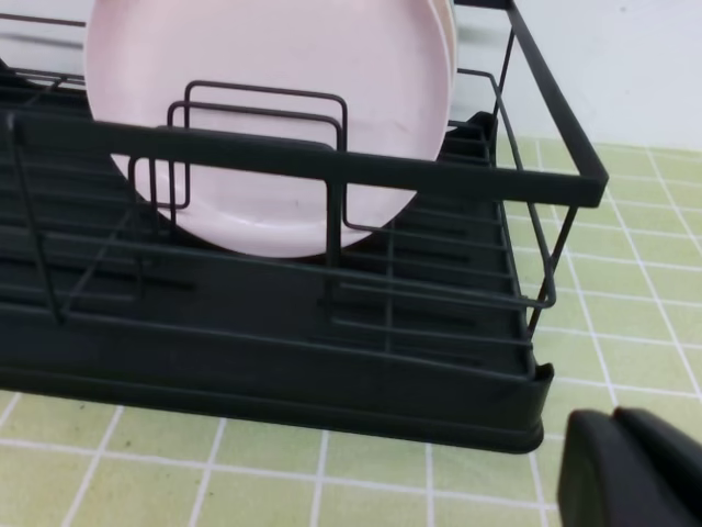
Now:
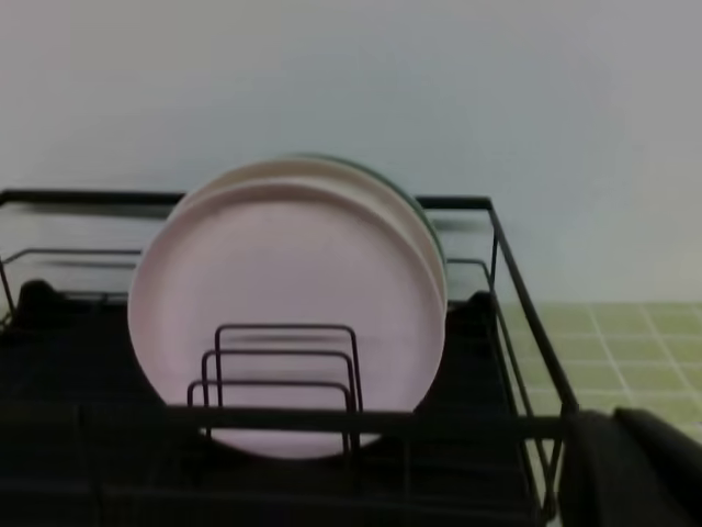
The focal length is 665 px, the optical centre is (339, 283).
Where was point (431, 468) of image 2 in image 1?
[413, 274]
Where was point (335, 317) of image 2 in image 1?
[325, 87]
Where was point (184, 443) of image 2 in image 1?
[145, 226]
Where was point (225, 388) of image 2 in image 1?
[193, 166]
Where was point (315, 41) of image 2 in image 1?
out of view
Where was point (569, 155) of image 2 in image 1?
out of view
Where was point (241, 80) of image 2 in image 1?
out of view
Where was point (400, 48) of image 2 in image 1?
out of view
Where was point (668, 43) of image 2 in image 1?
out of view
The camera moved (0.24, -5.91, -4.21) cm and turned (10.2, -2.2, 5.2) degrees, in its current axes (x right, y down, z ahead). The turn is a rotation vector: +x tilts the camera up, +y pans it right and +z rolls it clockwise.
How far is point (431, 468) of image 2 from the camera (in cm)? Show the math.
Match in image 1: (413, 274)
Lens distortion: small
Corrected for the turn = (413, 274) rotated by (-10.2, 2.2, -5.2) degrees = (444, 385)
Parallax in y = 385 - 468 = -83 px
Pixels from centre = 385 - 283 = 102 px
Depth = (focal length × move down - pixels from centre × move ahead) / parallax = (665 × (-5.91) - 102 × (-4.21)) / (-83) = (-3930.15 - (-429.42)) / (-83) = -3500.73 / (-83) = 42.2 cm
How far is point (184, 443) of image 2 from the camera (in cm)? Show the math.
Match in image 1: (145, 226)
Lens distortion: small
Corrected for the turn = (145, 226) rotated by (-10.2, 2.2, -5.2) degrees = (173, 361)
Parallax in y = 361 - 443 = -82 px
Pixels from centre = 361 - 283 = 78 px
Depth = (focal length × move down - pixels from centre × move ahead) / parallax = (665 × (-5.91) - 78 × (-4.21)) / (-82) = (-3930.15 - (-328.38)) / (-82) = -3601.77 / (-82) = 43.9 cm
